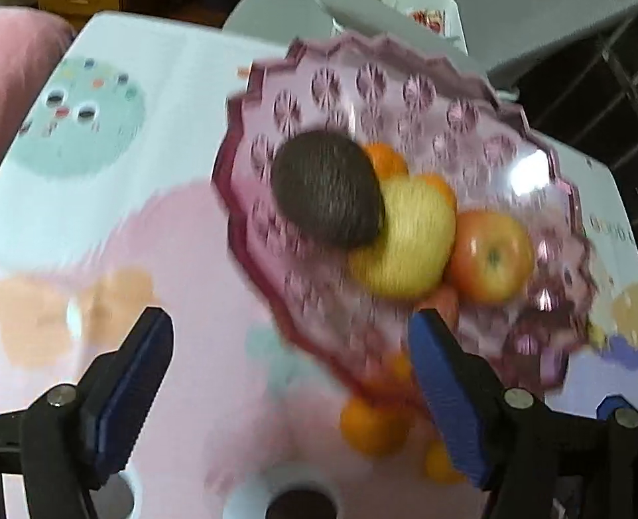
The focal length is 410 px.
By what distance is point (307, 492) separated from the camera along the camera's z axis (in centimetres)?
20.8

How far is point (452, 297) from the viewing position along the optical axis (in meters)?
0.234

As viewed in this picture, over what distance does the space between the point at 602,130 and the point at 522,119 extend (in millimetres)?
521

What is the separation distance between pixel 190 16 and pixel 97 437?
1.524 metres

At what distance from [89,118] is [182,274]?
141mm

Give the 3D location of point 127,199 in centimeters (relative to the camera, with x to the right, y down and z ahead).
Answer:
(-12.3, -3.7, 24.1)

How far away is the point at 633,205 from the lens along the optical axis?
55.2 cm

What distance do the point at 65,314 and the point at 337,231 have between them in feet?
0.526

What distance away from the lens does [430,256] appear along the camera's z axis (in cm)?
21.9

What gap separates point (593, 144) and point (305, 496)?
0.792 m

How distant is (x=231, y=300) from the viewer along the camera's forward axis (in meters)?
0.239

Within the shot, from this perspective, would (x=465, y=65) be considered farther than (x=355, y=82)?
Yes

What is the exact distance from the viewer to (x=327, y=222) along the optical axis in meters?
0.191

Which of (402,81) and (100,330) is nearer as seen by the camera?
(100,330)

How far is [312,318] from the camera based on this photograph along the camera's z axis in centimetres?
19.2

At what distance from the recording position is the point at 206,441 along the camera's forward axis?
20.4 centimetres

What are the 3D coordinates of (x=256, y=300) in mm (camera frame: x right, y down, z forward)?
(-37, 25, 245)

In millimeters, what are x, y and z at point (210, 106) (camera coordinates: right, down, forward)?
(-83, -116, 290)

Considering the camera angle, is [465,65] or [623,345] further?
[465,65]

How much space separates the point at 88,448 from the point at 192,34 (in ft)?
1.166

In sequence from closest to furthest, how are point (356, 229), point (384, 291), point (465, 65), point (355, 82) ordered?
point (356, 229)
point (384, 291)
point (355, 82)
point (465, 65)

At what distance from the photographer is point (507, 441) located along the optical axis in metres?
0.073

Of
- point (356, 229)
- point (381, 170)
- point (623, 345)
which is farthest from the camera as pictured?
point (623, 345)
